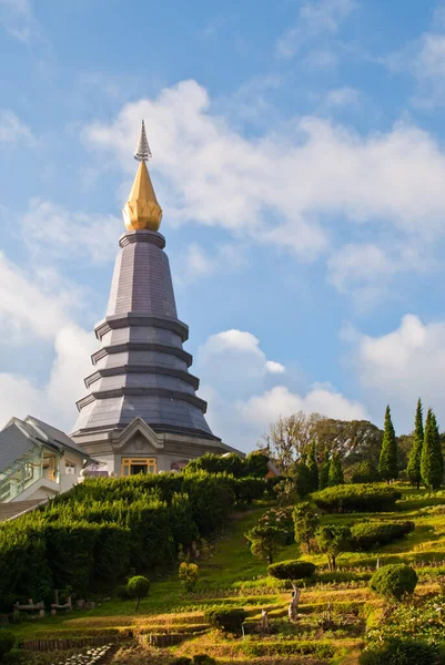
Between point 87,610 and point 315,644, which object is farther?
point 87,610

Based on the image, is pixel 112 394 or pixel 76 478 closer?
pixel 76 478

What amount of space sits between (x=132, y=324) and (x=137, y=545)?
96.6 ft

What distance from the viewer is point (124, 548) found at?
29.2 m

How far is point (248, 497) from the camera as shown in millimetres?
41250

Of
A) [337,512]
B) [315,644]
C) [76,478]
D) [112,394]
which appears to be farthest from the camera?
[112,394]

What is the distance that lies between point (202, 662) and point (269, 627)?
2680 mm

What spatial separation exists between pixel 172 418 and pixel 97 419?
16.0ft

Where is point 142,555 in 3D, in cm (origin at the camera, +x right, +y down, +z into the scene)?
(-299, 836, 3033)

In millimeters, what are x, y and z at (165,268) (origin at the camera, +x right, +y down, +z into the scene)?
(-4422, -4986, 63375)

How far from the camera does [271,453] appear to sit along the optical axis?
207ft

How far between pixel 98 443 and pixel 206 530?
1501 cm

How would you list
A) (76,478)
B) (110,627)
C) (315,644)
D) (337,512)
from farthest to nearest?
(76,478) > (337,512) > (110,627) > (315,644)

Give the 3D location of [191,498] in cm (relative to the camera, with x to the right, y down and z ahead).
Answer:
(-137, 729, 3566)

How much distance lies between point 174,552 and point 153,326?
27.7m

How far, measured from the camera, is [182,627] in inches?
856

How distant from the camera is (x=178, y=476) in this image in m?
38.0

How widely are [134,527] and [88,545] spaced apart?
8.87 feet

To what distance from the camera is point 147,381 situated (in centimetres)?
5472

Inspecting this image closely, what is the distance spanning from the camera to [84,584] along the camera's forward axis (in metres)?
27.5

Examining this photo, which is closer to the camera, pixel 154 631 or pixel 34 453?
pixel 154 631

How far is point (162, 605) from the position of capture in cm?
2491

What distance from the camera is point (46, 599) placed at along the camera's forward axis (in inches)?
1033
